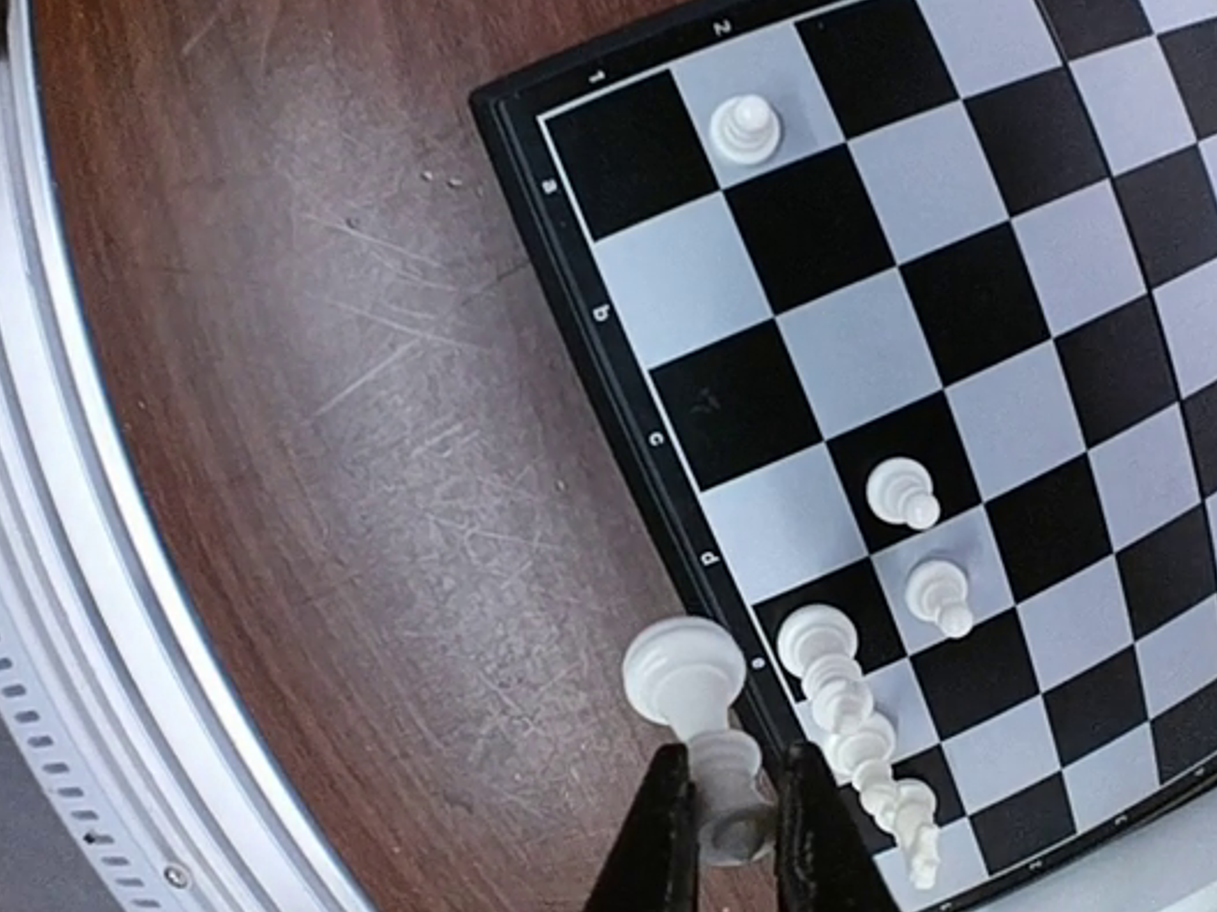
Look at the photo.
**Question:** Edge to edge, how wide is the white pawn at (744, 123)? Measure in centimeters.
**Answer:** Around 1.6 centimeters.

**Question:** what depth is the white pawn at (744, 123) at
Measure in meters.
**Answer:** Around 0.158 meters.

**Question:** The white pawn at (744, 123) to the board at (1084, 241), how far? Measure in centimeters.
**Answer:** Around 9.2 centimeters.

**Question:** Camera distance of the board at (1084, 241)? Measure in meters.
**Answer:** Around 0.182 meters.

